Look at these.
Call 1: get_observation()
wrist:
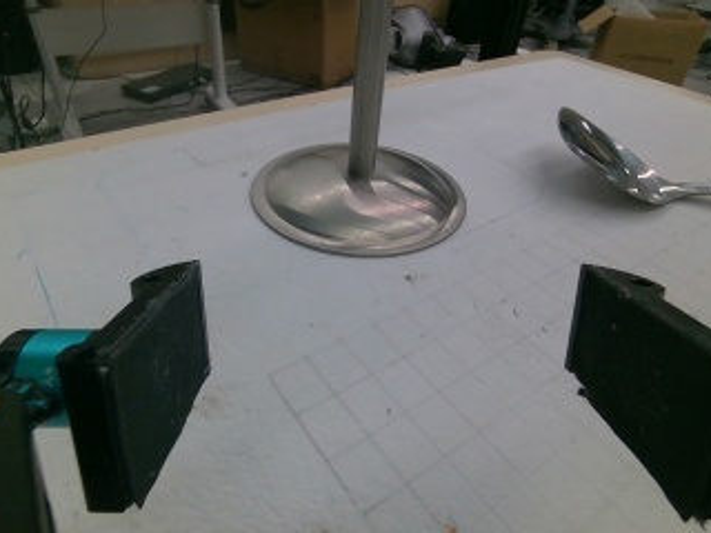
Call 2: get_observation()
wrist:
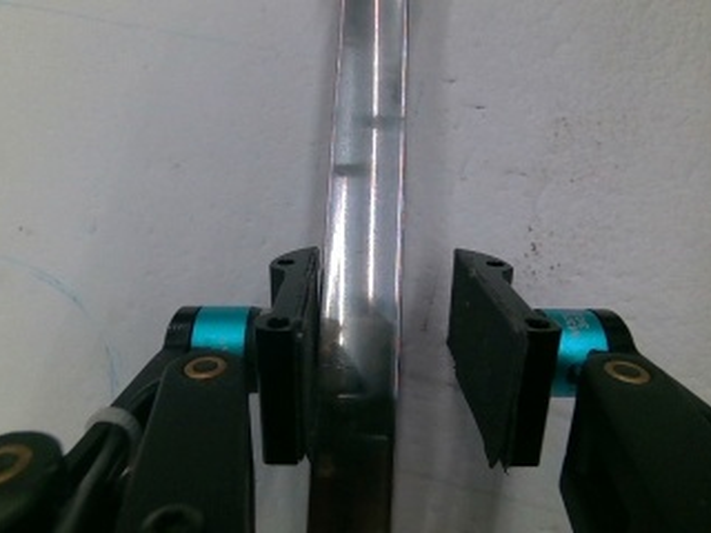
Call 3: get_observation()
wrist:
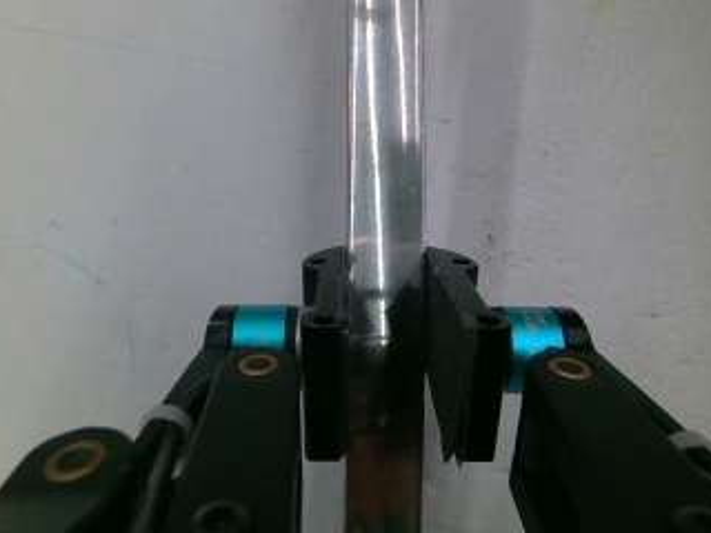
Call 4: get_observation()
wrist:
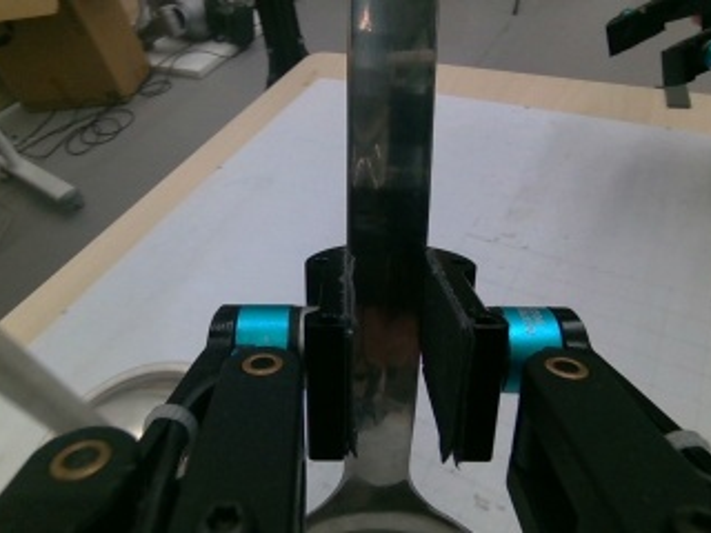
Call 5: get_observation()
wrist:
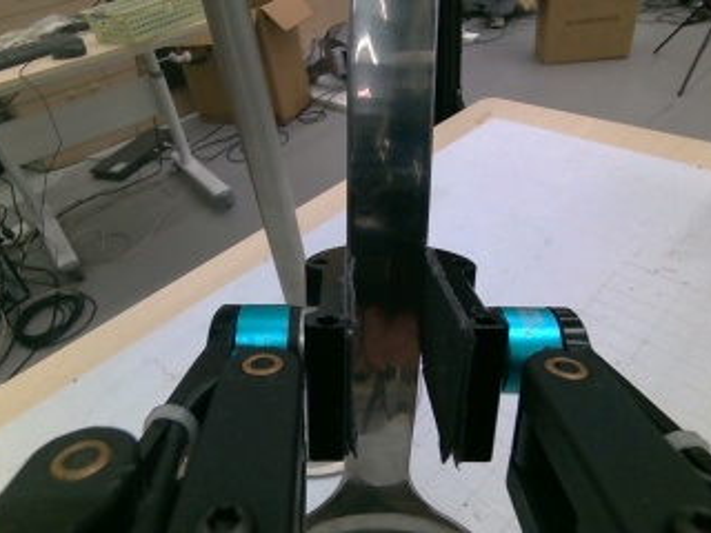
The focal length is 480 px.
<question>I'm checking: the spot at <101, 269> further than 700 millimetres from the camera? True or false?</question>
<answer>True.</answer>
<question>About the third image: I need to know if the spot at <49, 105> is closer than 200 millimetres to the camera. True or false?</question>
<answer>True.</answer>
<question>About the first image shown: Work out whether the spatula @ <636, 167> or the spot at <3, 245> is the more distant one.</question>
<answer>spatula @ <636, 167></answer>
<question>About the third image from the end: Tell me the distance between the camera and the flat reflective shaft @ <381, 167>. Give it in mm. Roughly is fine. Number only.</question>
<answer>95</answer>
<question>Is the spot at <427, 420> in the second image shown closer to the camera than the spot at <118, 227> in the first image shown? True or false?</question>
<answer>True.</answer>
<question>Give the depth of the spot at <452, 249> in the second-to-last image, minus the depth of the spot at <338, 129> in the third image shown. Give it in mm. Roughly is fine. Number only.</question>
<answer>233</answer>
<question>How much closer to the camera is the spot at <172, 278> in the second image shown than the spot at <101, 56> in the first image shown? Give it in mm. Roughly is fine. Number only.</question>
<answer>2032</answer>
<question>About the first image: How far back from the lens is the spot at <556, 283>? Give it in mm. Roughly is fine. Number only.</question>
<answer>280</answer>
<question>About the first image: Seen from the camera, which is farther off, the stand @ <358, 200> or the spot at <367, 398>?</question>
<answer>stand @ <358, 200></answer>
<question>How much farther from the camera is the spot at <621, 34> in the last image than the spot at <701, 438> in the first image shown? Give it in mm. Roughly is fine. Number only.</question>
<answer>2297</answer>
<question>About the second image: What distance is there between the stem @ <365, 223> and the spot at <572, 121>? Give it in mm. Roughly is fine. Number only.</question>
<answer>62</answer>
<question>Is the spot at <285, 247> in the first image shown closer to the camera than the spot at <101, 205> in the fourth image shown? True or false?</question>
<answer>True.</answer>
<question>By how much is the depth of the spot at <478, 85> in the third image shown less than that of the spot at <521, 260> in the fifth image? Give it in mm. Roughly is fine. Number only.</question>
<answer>293</answer>
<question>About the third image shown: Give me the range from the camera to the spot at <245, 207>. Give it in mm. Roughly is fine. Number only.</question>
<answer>138</answer>
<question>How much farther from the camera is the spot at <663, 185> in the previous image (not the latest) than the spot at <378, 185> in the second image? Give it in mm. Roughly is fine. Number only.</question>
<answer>279</answer>
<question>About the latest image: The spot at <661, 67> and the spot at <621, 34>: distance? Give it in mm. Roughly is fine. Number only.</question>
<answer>253</answer>
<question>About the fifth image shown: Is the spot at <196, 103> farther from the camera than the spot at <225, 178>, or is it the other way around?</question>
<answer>spot at <196, 103></answer>
